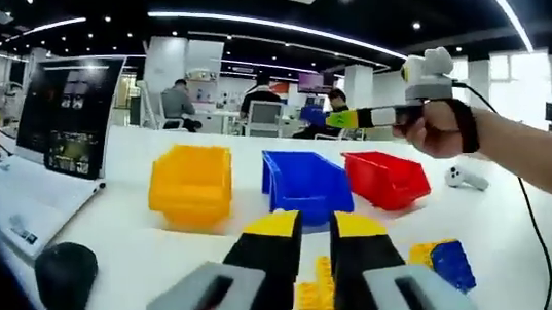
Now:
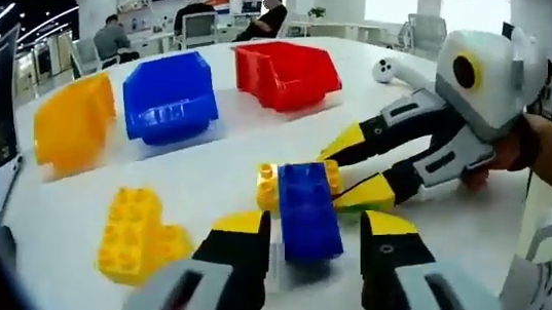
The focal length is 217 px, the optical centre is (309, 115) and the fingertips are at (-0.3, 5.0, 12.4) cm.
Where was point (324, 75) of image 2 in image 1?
[419, 183]
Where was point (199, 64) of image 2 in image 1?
[332, 167]
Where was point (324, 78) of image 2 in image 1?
[419, 186]
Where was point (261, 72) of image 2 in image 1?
[375, 179]
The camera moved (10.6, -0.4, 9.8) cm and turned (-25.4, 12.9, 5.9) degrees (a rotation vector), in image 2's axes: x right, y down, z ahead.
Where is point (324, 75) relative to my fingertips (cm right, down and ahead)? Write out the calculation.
In image 1: (419, 183)
Lens distortion: too large to triangulate
Depth by eye ≈ 34.5 cm
Right of the camera = (x - centre x) × depth / focal length = (324 - 309) × 34.5 / 217 = 2.4 cm
Down from the camera = (y - centre y) × depth / focal length = (75 - 115) × 34.5 / 217 = -6.4 cm
Offset = (right, down, depth) - fingertips = (2.4, -6.4, 34.5) - (-0.3, 5.0, 12.4) = (2.7, -11.4, 22.1) cm
Between the fingers? no
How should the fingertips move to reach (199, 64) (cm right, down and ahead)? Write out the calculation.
In image 1: (332, 167)
Lens distortion: too large to triangulate
Depth by eye ≈ 25.1 cm
Right of the camera ≈ -14.2 cm
Down from the camera ≈ -6.7 cm
Offset = (right, down, depth) - fingertips = (-14.2, -6.7, 25.1) - (-0.3, 5.0, 12.4) = (-13.9, -11.7, 12.7) cm
Between the fingers? no
